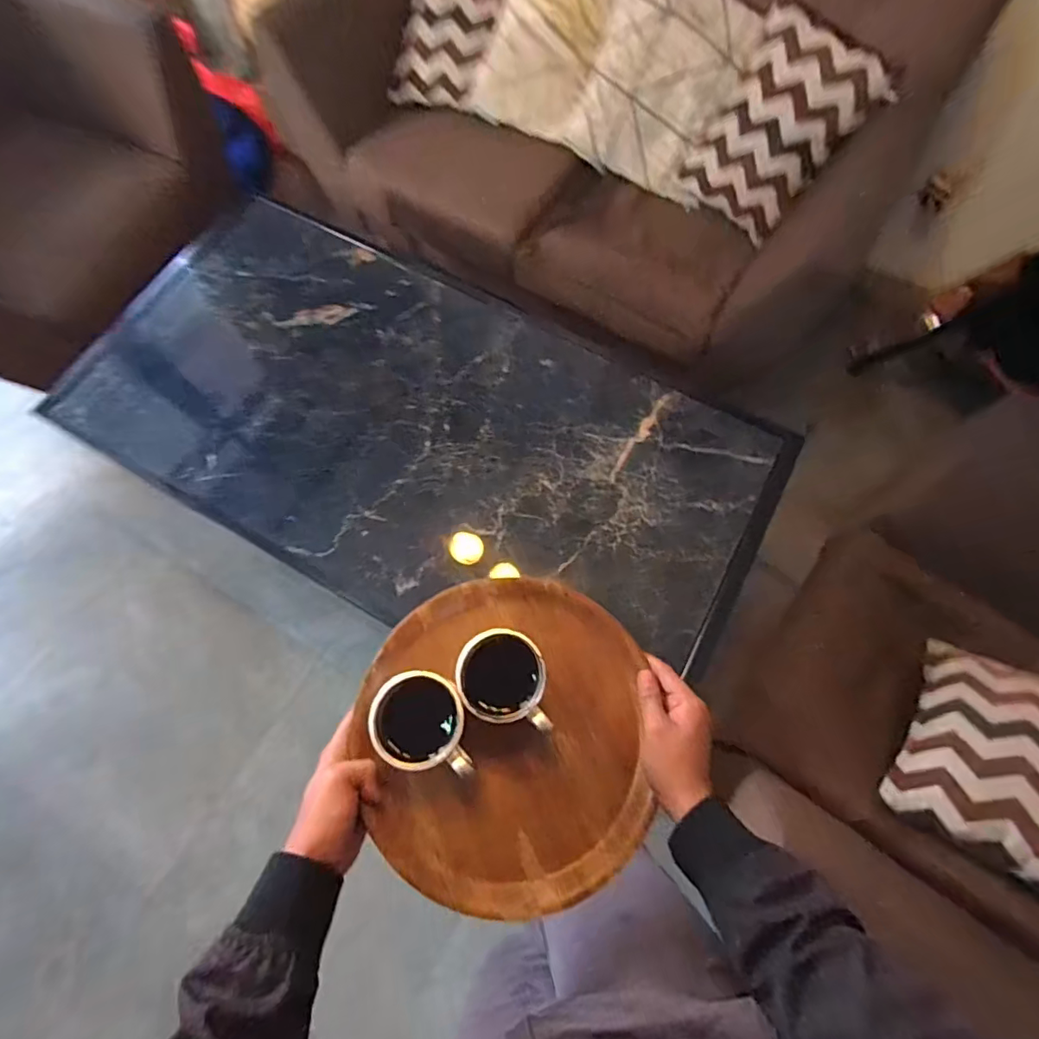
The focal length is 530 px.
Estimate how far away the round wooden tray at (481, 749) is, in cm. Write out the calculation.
Opposite edges: (501, 578), (501, 922)
Real span ≈ 32.8 cm
Span in the image = 922 - 578 = 344 px
Distance from the camera = focal length × real span / span in the image = 530 × 32.8 / 344 = 50.5 cm
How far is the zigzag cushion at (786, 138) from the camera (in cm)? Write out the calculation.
Opposite edges: (826, 20), (702, 207)
Real span ≈ 47.6 cm
Span in the image = √((826 - 702)² + (207 - 20)²) = 224 px
Distance from the camera = focal length × real span / span in the image = 530 × 47.6 / 224 = 112.6 cm
